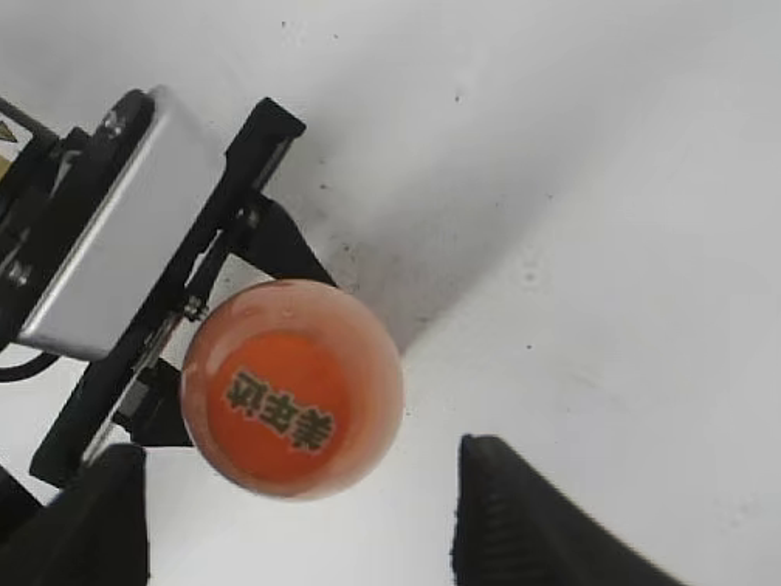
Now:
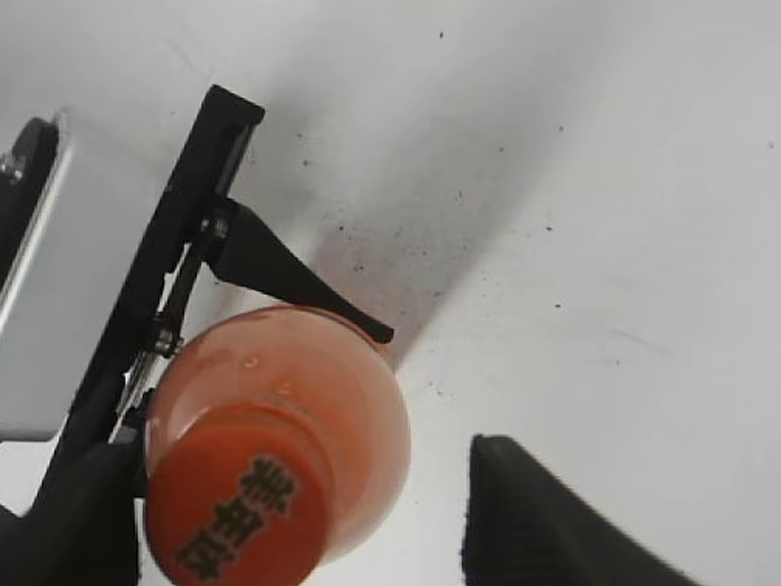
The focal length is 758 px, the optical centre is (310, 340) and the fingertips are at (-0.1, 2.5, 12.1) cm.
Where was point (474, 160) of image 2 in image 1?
[472, 209]
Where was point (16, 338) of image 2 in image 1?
[92, 266]
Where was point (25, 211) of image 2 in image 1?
[118, 161]
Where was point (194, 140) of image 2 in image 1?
[241, 140]
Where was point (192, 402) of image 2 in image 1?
[233, 340]
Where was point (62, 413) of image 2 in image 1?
[114, 339]
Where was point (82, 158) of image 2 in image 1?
[173, 126]
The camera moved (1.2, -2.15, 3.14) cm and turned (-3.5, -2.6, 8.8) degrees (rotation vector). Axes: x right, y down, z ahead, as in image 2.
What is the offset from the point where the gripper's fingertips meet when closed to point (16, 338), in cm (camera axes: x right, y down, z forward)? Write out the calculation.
Same point in image 1: (92, 266)
Lens distortion: small
Without the rotation = (92, 266) rotated by (3.5, 2.6, -8.8) degrees = (115, 252)
Parallax in x = 115 - 16 = 99 px
Pixels from centre = 115 - 310 = -195 px
Depth = (focal length * move right - pixels from centre * move ahead) / parallax = (758 * 1.2 - (-195) * 3.14) / 99 = (909.6 - (-612.3)) / 99 = 1521.9 / 99 = 15.4 cm
Right of the camera = (x - centre x) * depth / focal length = (16 - 310) * 15.4 / 758 = -6.0 cm
Down from the camera = (y - centre y) * depth / focal length = (338 - 340) * 15.4 / 758 = 0.0 cm
From the fingertips = (right, down, depth) - fingertips = (-6.0, 0.0, 15.4) - (-0.1, 2.5, 12.1) = (-5.9, -2.5, 3.3) cm
Between the fingers? no
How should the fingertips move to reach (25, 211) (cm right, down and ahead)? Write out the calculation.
Same point in image 1: (118, 161)
Lens distortion: small
Without the rotation = (118, 161) rotated by (3.5, 2.6, -8.8) degrees = (123, 143)
Parallax in x = 123 - 25 = 98 px
Pixels from centre = 123 - 310 = -187 px
Depth = (focal length * move right - pixels from centre * move ahead) / parallax = (758 * 1.2 - (-187) * 3.14) / 98 = (909.6 - (-587.18)) / 98 = 1496.78 / 98 = 15.3 cm
Right of the camera = (x - centre x) * depth / focal length = (25 - 310) * 15.3 / 758 = -5.8 cm
Down from the camera = (y - centre y) * depth / focal length = (211 - 340) * 15.3 / 758 = -2.6 cm
From the fingertips = (right, down, depth) - fingertips = (-5.8, -2.6, 15.3) - (-0.1, 2.5, 12.1) = (-5.7, -5.1, 3.2) cm
Between the fingers? no
